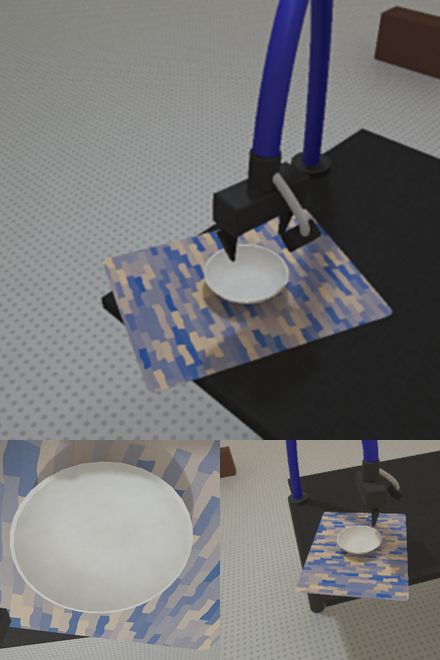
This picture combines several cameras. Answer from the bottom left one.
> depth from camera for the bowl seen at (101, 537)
It's roughly 19.6cm from the lens.
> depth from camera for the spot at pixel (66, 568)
It's roughly 20.9cm from the lens.
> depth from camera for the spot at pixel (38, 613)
It's roughly 25.8cm from the lens.
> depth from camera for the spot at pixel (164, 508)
It's roughly 16.8cm from the lens.
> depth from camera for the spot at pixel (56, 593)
It's roughly 20.3cm from the lens.
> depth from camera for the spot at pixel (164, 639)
It's roughly 31.1cm from the lens.
